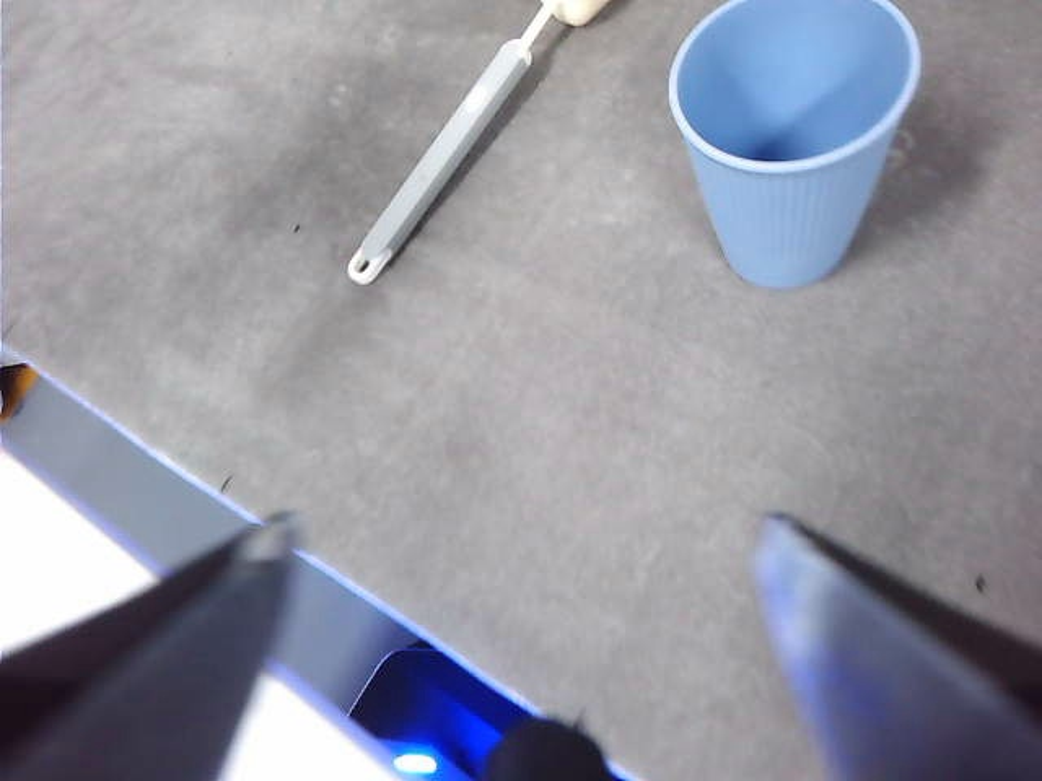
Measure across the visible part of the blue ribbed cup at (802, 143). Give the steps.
Real span ≈ 6.5 cm
Endpoints: (687, 143), (889, 143)
Span in pixels = 889 - 687 = 202 px
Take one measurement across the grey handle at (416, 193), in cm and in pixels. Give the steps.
Real span ≈ 16.4 cm
Endpoints: (354, 281), (523, 45)
Span in pixels = sqrt((523 - 354)^2 + (281 - 45)^2) = 290 px
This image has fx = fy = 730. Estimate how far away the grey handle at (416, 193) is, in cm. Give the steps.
Distance = focal length * real span / span in pixels = 730 * 16.4 / 290 = 41.3 cm
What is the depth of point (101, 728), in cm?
8.0
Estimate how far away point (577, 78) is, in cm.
42.4
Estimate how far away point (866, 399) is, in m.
0.312
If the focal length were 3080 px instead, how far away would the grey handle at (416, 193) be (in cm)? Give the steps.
Distance = focal length * real span / span in pixels = 3080 * 16.4 / 290 = 174.2 cm
